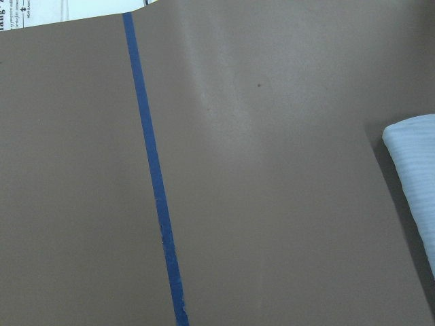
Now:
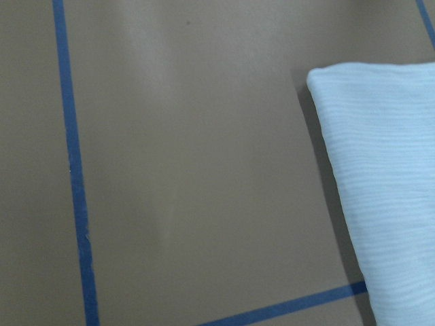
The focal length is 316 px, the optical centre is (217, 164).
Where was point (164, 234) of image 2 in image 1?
[255, 302]
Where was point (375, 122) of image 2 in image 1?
out of view
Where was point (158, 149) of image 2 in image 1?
[242, 216]
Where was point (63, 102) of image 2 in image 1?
[151, 174]
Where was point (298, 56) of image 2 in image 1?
[369, 110]
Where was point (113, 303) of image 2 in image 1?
out of view
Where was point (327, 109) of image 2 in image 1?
[408, 166]
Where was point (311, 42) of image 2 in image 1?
[382, 94]
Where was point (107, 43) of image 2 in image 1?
[185, 112]
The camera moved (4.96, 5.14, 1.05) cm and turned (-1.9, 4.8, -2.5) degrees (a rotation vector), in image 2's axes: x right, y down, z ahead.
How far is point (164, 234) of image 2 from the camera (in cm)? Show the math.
In image 1: (255, 302)
Lens distortion: small
With the camera's turn undone = (255, 302) rotated by (1.9, -4.8, 2.5) degrees = (222, 290)
Disparity in x = 222 - 164 = 58 px
Pixels from centre = 222 - 217 = 5 px
Depth = (focal length * move right - pixels from centre * move ahead) / disparity = (316 * 4.96 - 5 * 1.05) / 58 = (1567.36 - 5.25) / 58 = 1562.11 / 58 = 26.9 cm
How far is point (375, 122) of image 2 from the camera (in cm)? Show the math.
In image 1: out of view, so can't triangulate
Depth by eye: about 31.1 cm
